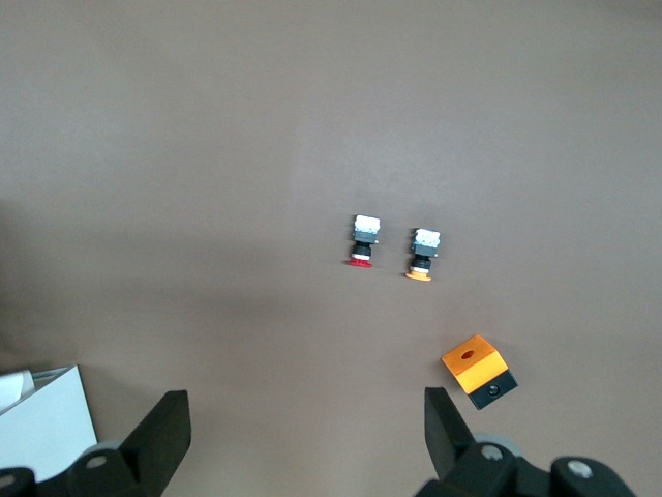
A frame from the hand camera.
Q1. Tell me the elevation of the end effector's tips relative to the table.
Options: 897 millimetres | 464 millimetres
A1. 464 millimetres

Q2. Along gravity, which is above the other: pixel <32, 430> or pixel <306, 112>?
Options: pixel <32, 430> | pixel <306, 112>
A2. pixel <32, 430>

